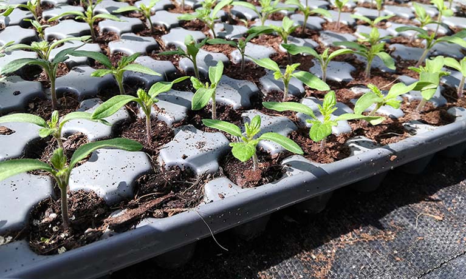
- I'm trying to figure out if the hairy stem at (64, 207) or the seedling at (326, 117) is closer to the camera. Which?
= hairy stem
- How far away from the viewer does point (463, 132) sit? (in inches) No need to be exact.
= 13
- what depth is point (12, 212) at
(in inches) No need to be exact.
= 10
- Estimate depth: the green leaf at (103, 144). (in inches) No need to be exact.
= 10
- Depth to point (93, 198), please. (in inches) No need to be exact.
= 11
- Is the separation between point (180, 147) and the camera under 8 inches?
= no
